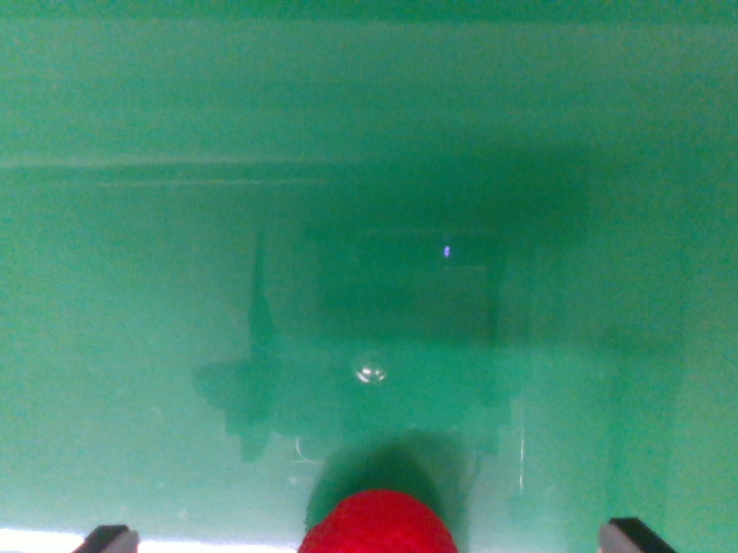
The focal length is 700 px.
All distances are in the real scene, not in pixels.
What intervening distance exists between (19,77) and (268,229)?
0.063 m

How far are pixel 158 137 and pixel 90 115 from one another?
0.015 metres

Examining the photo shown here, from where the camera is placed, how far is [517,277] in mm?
163

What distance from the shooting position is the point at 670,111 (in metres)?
0.159

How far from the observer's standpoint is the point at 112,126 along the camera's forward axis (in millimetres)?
158

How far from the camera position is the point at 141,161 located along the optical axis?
159mm

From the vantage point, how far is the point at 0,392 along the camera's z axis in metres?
0.165

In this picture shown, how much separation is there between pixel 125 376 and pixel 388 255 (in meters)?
0.067

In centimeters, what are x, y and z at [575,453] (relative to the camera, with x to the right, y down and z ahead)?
(4.8, 4.1, 16.9)

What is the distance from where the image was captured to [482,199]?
16.1 centimetres

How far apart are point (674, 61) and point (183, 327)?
0.126 meters

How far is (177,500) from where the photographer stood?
0.554 ft

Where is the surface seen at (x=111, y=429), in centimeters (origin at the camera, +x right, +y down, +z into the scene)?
(-6.2, 3.4, 16.7)

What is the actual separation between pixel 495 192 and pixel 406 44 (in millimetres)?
38

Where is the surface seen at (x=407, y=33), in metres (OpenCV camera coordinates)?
(0.007, -0.055, 0.156)

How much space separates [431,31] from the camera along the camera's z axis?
156 millimetres

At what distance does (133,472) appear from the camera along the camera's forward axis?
0.551 feet
